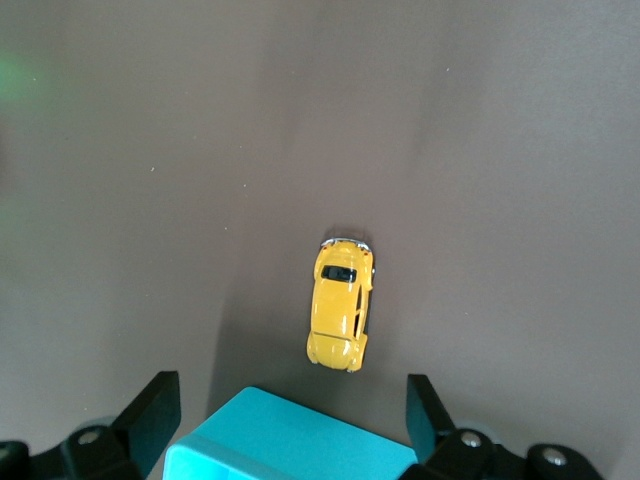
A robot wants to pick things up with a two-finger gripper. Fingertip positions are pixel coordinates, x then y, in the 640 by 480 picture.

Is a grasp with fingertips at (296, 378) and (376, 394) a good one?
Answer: No

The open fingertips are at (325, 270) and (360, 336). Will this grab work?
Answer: No

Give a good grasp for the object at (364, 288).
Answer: [[307, 297], [380, 310]]

